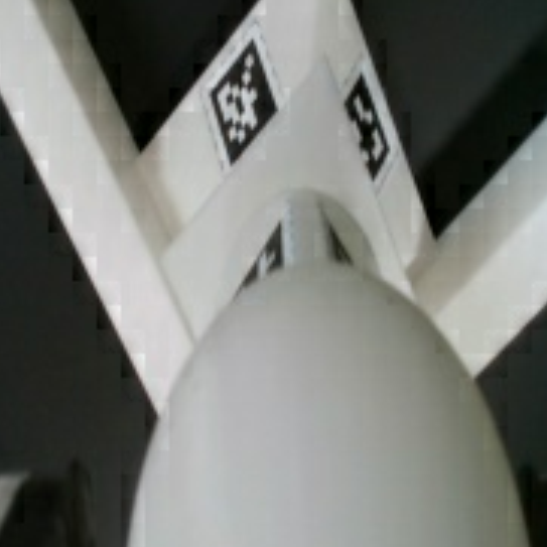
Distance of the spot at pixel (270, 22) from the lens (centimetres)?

Roughly 16.6cm.

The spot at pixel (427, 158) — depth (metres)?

Roughly 0.190m.

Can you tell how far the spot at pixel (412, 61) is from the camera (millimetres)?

Roughly 182mm.

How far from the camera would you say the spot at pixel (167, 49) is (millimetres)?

Roughly 180mm.

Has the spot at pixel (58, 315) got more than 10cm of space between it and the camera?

Yes.

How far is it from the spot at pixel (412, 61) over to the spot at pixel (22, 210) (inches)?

Roughly 6.2in.

